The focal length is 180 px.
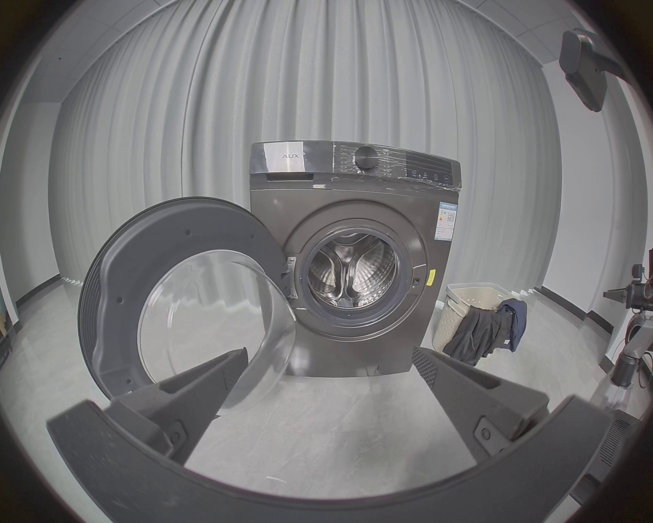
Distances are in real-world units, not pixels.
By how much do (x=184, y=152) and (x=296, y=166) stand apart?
90.7cm

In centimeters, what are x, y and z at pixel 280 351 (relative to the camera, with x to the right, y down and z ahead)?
(-10.5, 20.6, 37.0)

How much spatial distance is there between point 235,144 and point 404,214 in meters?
0.96

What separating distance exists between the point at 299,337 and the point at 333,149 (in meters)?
0.58

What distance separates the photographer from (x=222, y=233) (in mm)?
268

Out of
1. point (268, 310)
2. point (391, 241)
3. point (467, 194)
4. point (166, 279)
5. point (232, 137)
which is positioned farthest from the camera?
point (467, 194)

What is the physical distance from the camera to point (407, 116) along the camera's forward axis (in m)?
0.80

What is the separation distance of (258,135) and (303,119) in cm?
26.4

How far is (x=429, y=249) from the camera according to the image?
1.564ft

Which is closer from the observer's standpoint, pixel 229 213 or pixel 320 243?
pixel 229 213

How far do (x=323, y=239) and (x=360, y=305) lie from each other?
28.8 centimetres

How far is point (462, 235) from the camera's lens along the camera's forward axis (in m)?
1.02

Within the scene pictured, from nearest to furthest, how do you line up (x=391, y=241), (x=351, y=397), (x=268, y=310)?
(x=268, y=310), (x=391, y=241), (x=351, y=397)

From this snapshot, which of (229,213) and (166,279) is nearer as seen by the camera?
(166,279)

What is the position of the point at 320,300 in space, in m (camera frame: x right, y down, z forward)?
(-0.018, 0.134, 0.605)

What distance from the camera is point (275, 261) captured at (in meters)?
0.41

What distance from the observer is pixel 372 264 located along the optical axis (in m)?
0.58

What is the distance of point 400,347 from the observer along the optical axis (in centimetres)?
60.0

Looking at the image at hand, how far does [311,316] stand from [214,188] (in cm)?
90.6

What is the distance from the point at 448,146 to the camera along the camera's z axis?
2.742 feet

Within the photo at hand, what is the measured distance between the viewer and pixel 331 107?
79.5cm

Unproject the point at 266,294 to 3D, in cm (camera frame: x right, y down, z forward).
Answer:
(-12.7, 7.1, 36.0)

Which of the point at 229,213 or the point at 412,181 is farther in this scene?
the point at 412,181
